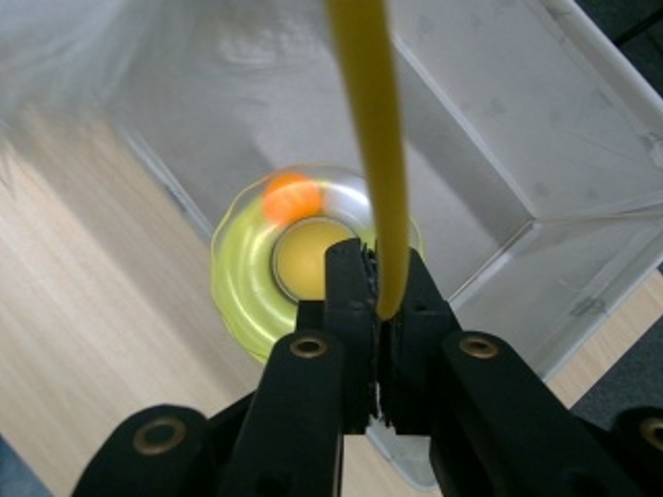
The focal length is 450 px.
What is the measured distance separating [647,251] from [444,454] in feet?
0.95

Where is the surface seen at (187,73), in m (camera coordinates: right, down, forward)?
(-0.141, -0.171, 0.437)

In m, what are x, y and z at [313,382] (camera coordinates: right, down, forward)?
(-0.003, 0.020, 0.066)

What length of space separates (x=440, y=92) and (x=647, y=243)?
0.826 feet

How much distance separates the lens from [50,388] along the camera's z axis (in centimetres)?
40.4

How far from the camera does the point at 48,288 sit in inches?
16.15

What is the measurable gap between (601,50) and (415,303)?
307 millimetres

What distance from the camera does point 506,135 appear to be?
435mm

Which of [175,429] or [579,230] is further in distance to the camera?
[579,230]

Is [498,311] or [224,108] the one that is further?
[224,108]

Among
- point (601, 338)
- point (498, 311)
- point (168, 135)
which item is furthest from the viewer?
point (601, 338)

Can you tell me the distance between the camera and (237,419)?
68 mm

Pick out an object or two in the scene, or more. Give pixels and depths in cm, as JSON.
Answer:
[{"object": "yellow toy", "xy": [253, 280], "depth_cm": 17.1}]

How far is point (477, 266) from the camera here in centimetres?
46.1

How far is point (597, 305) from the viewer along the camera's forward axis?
282 mm

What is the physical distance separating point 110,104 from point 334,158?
221 mm

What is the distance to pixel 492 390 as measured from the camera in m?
0.06

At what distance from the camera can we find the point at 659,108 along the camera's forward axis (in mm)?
291
